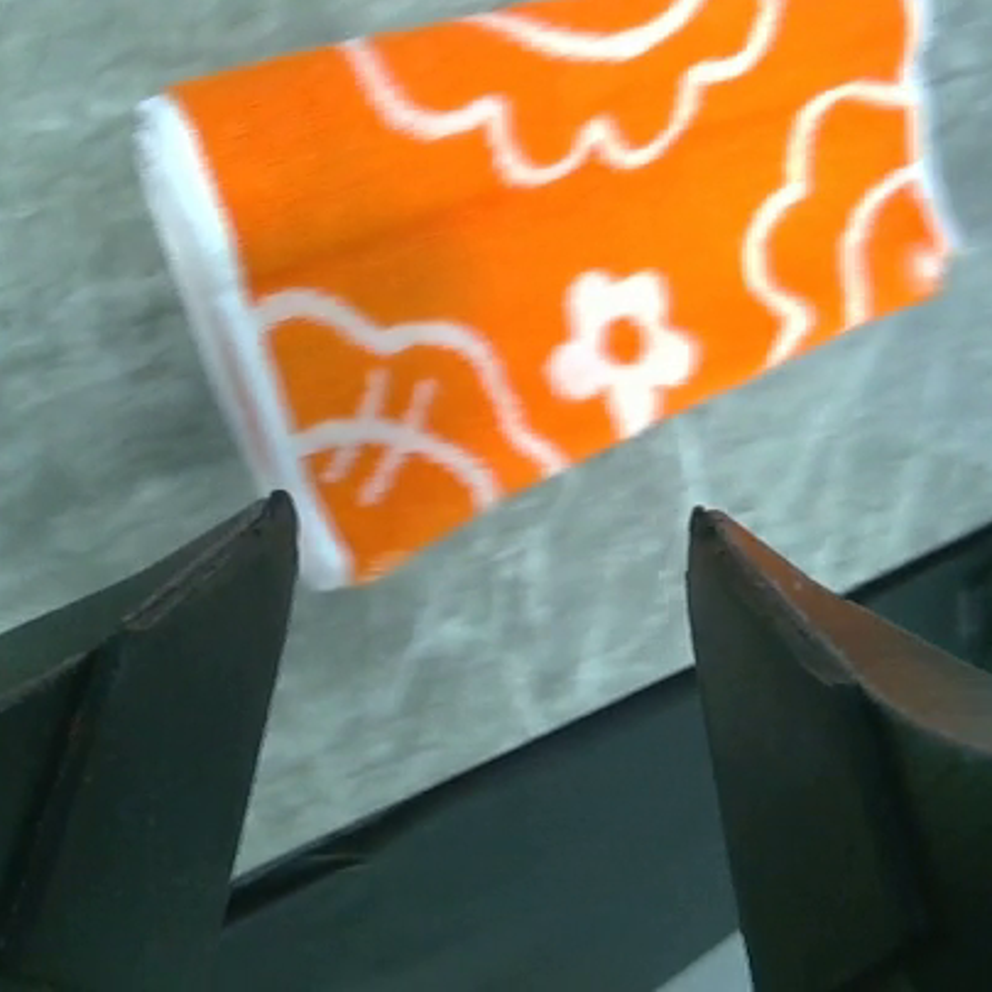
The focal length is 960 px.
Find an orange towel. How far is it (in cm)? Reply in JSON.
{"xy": [473, 246], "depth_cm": 25.4}
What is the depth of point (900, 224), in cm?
33.0
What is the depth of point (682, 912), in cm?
37.2
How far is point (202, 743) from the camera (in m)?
0.107
